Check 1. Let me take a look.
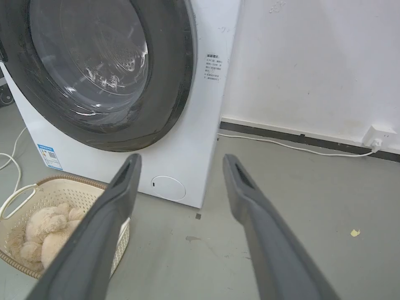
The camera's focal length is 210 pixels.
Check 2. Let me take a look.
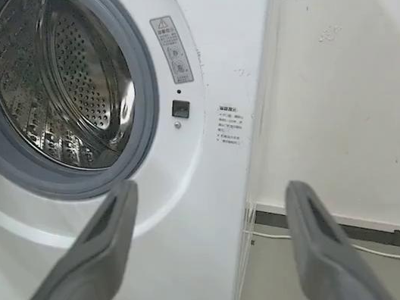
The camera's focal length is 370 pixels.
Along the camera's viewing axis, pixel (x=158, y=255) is 55 centimeters out.
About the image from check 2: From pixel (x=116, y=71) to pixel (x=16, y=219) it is 39 centimeters.
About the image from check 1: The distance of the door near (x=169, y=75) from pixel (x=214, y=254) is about 50 centimeters.
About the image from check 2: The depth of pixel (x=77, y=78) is 87 centimeters.
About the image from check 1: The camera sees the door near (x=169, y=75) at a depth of 38 centimeters.
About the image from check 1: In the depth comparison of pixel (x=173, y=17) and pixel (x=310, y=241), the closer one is pixel (x=173, y=17).
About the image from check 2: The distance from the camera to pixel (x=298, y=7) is 88 centimeters.
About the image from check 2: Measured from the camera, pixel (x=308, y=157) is 100 centimeters away.
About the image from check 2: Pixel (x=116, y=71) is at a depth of 85 centimeters.
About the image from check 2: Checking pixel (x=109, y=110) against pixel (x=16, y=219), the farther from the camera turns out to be pixel (x=109, y=110).
